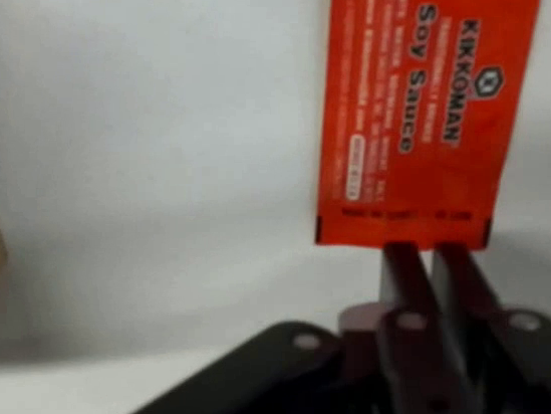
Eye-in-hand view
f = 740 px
Say the depth of the spot at pixel [428, 207]. Report lengths in cm.

18.6 cm

Is the gap between the camera and the spot at pixel [143, 85] smaller than 41 cm?

Yes

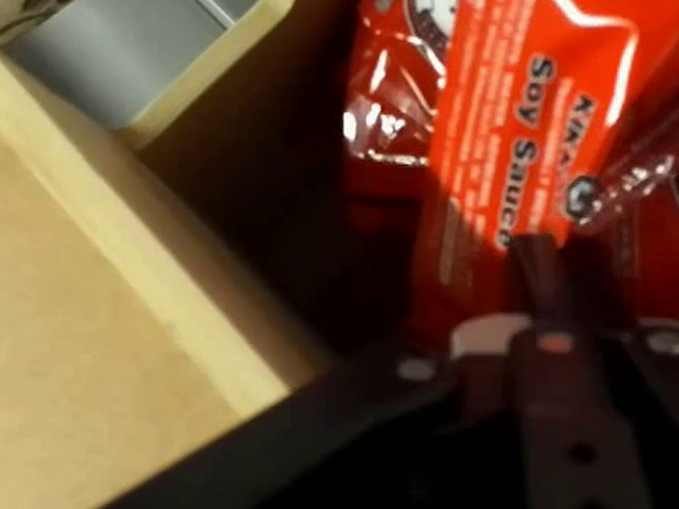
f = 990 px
Say the depth of the spot at pixel [482, 189]. Report lengths in cm.

16.8 cm

Is the gap between the camera and the spot at pixel [544, 166] smaller than 40 cm?

Yes

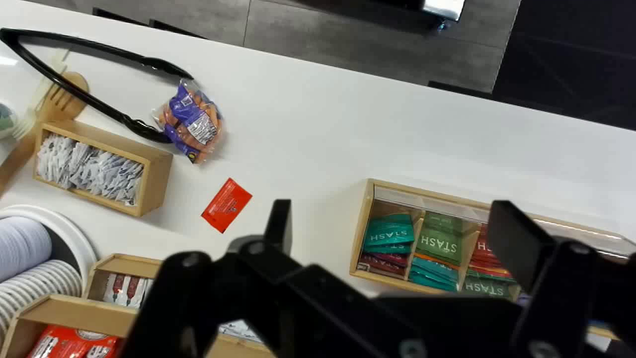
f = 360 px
Say the depth of the spot at pixel [331, 164]. Report lengths in cm.

54.1 cm

Is the gap between the camera and the spot at pixel [609, 247] smaller than 83 cm?

Yes

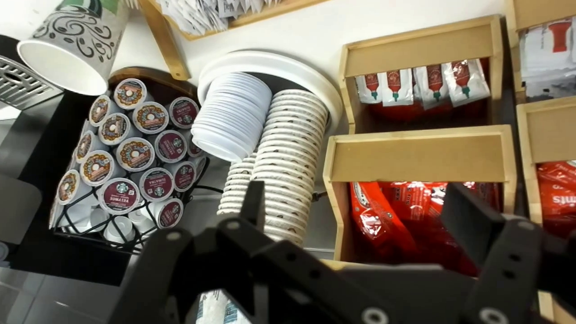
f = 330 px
Say the depth of the spot at pixel [135, 119]. Report lengths in cm.

48.6 cm

Is the gap between the camera and the spot at pixel [515, 166] smaller than 20 cm?

No

